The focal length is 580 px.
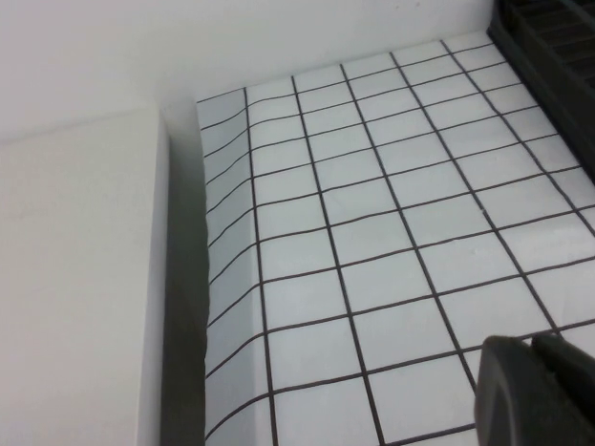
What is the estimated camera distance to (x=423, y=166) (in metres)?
0.390

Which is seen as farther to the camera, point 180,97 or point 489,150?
point 180,97

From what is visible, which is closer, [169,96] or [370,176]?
[370,176]

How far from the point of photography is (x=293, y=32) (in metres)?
0.505

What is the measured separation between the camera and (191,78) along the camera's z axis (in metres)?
0.515

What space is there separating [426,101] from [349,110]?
6.0cm

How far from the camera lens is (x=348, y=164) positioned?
1.332ft

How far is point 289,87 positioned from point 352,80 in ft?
0.180

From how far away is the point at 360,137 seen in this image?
431 millimetres

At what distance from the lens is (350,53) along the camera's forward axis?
52.5 centimetres

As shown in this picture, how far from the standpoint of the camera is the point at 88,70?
0.501m

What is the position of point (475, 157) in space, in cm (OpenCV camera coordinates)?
(11.9, -4.4, 38.9)

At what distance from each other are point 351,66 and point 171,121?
0.172 m

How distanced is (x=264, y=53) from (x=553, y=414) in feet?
1.533

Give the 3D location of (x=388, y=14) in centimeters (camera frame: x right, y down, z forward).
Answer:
(7.9, -18.1, 51.0)

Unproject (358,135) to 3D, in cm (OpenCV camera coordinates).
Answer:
(4.6, -6.6, 43.3)

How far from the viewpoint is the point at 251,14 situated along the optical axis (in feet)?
1.610

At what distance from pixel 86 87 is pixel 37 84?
0.127 ft

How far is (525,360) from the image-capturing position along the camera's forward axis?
0.323ft

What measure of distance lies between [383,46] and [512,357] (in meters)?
0.465
